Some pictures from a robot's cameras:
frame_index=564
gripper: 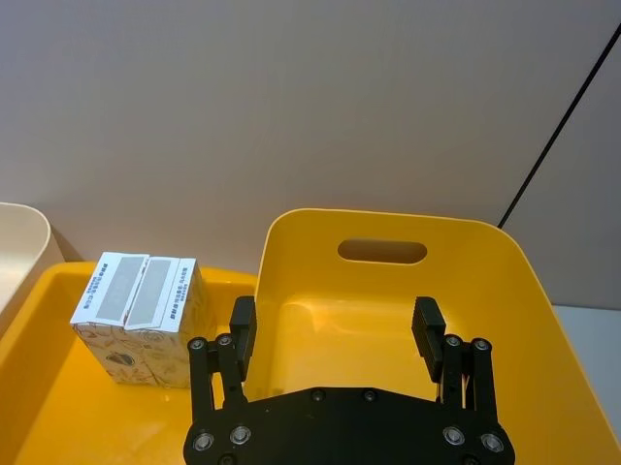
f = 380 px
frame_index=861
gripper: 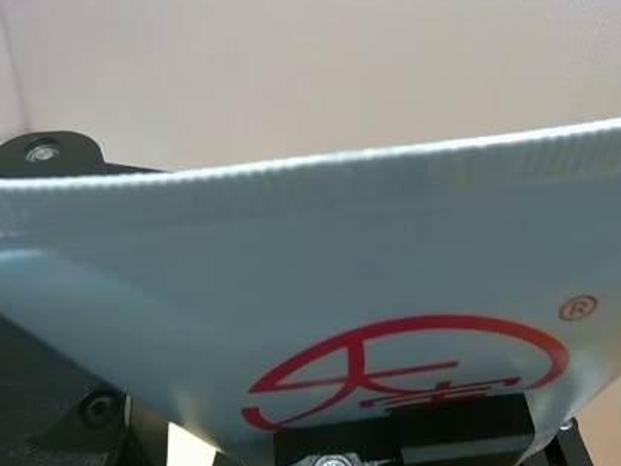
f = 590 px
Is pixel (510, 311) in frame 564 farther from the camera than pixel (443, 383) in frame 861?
yes

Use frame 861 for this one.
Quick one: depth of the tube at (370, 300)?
5.8 cm

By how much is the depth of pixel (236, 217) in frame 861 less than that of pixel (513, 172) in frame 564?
24.2 cm

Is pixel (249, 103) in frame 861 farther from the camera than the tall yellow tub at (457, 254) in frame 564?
yes

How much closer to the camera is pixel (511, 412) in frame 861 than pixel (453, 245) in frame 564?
25.0 cm

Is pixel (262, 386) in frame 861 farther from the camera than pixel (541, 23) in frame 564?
no

